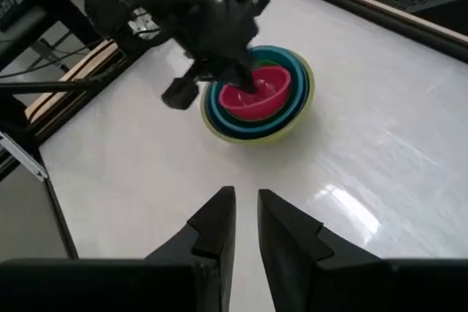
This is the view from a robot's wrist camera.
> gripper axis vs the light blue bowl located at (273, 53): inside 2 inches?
no
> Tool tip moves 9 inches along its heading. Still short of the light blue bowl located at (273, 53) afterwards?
yes
